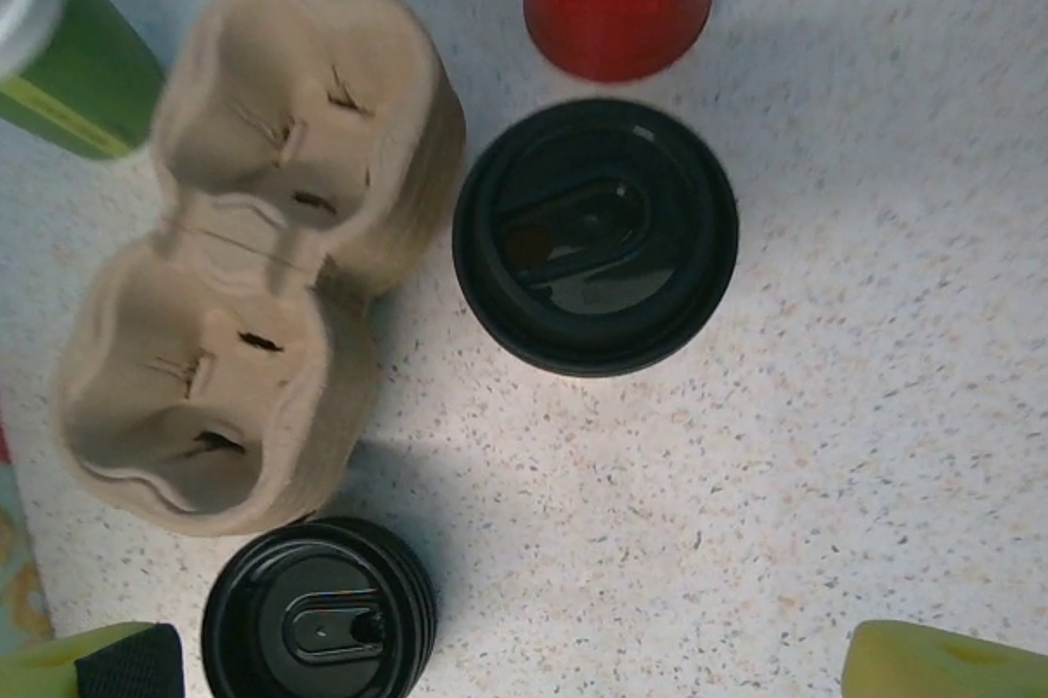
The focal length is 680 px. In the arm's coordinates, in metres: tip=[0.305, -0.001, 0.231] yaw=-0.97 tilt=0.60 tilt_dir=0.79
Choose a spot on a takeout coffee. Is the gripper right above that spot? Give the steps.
Takeout coffee: pixel (596, 236)
Where the gripper would land: (566, 539)
Offset right in the picture ≈ 0.016 m
Offset up in the picture ≈ 0.097 m
Picture right, in the arm's axes = (cos(yaw), sin(yaw)) = (cos(-0.97), sin(-0.97)) = (0.565, -0.825)
Picture up, in the arm's axes = (-sin(yaw), cos(yaw)) = (0.825, 0.565)
Move = offset right × picture right + offset up × picture up = 0.016 × (0.565, -0.825) + 0.097 × (0.825, 0.565) = (0.089, 0.042) m
Goal = tip + move = (0.305, -0.001) + (0.089, 0.042) = (0.394, 0.041) m
Length of the move = √(0.089² + 0.042²) = 0.098 m
Lined up (within 0.02 m)? 0.098 ≥ 0.02, so no
